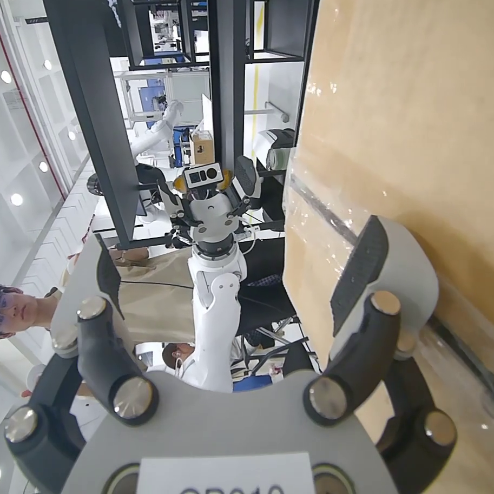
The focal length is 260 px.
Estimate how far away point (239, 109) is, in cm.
59.8
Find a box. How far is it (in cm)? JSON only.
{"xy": [201, 139], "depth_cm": 172.2}
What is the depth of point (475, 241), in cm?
7.6
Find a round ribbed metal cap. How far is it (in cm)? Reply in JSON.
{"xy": [21, 425], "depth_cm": 5.6}
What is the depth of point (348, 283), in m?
0.085
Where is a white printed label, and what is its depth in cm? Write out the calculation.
Location: (264, 473)
Opposite edges: (139, 473), (311, 473)
Span in pixels = 311 - 139 = 172 px
Physical span ≈ 3.0 cm
Distance from the camera = focal length * physical span / span in pixels = 260 * 3.0 / 172 = 4.5 cm
